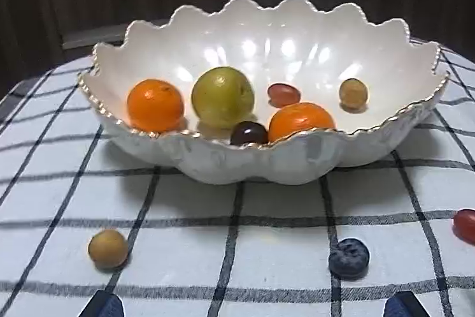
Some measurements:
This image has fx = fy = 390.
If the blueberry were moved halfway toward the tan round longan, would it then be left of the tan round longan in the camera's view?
no
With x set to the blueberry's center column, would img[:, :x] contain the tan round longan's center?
yes
